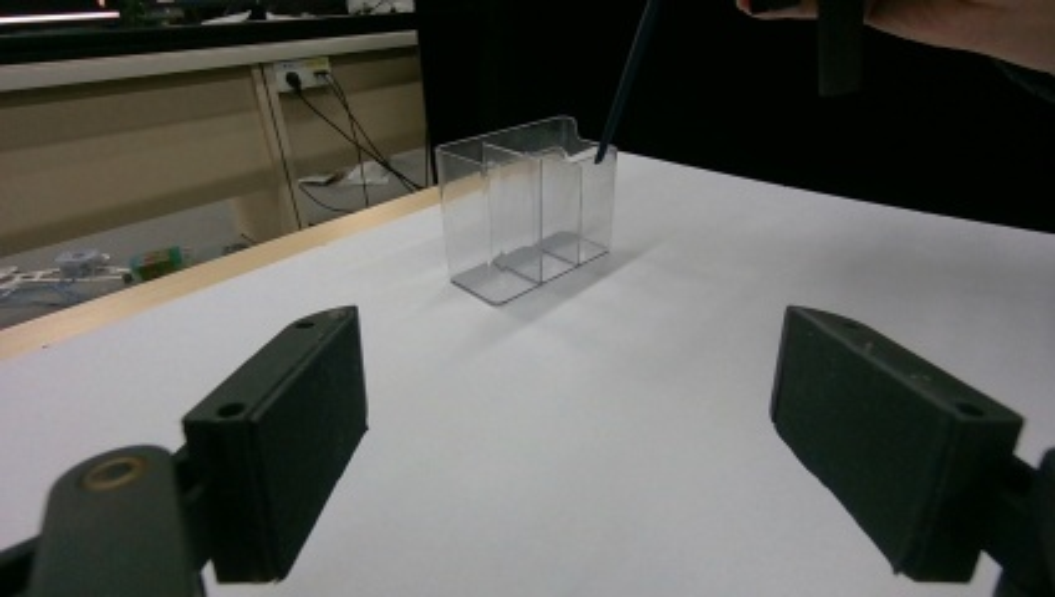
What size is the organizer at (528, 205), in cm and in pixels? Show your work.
Actual size ≈ 13.6 cm
Opposite edges: (444, 231), (615, 188)
Size in the image = √((615 − 444)² + (231 − 188)²) = 176 px
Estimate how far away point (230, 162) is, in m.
1.525
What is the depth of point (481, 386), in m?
0.303
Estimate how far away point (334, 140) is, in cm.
153.1
